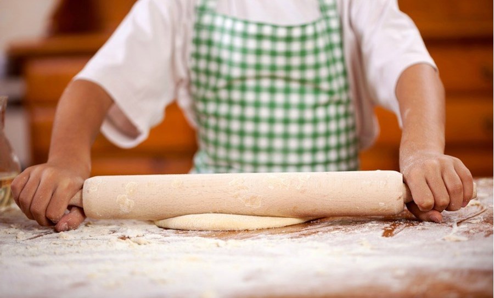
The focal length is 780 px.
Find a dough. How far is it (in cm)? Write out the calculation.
Location: (226, 221)
Endpoints: (154, 223), (314, 218)
Size in pixels = √((314 − 154)² + (223 − 218)²) = 160 px
Actual size ≈ 16.3 cm
Distance = focal length × actual size ÷ size in pixels = 780 × 16.3 ÷ 160 = 79.5 cm
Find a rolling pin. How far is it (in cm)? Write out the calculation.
Location: (245, 195)
Endpoints: (72, 198), (476, 195)
Size in pixels = √((476 − 72)² + (198 − 195)²) = 404 px
Actual size ≈ 41.2 cm
Distance = focal length × actual size ÷ size in pixels = 780 × 41.2 ÷ 404 = 79.5 cm
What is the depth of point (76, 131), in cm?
92.2
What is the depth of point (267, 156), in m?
1.083
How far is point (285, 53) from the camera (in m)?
1.061
